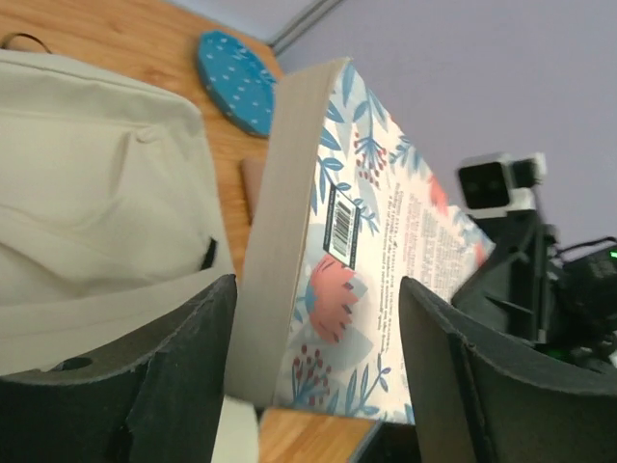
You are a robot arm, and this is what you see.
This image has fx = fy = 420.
> Find the distance between the black strap at 12,36 and the camera. I need it in inches.
15.1 inches.
> My fingers vs the black strap at 12,36: how far apart, left to right in inches?
11.3 inches left.
